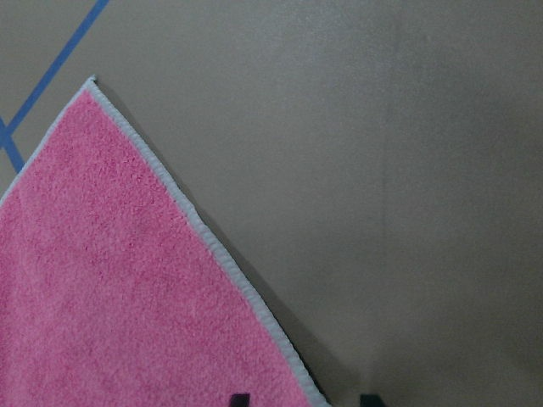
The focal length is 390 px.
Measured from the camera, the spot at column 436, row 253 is 15 centimeters away.
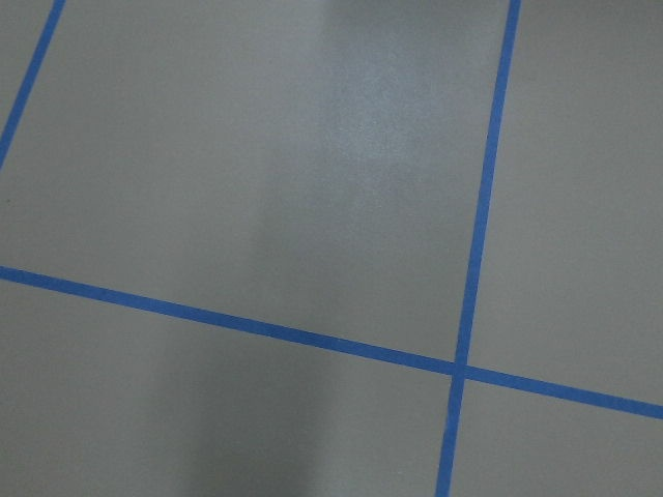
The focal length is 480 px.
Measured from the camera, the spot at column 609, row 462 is 36 centimeters away.
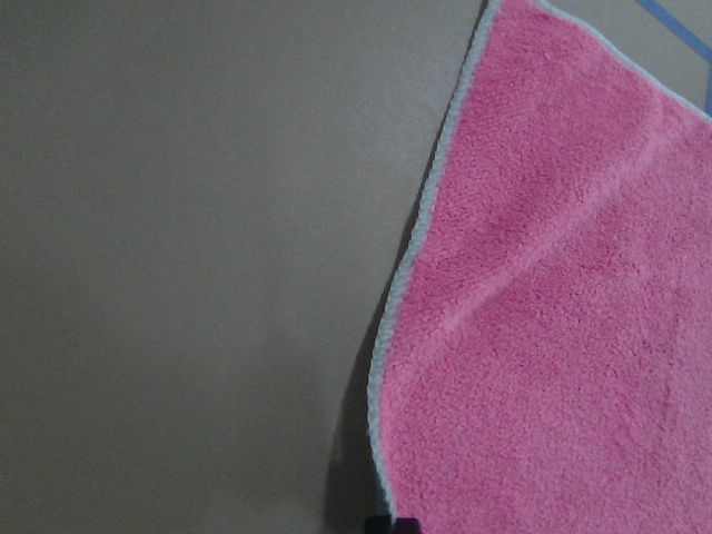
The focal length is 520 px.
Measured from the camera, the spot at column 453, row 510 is 18 centimeters away.
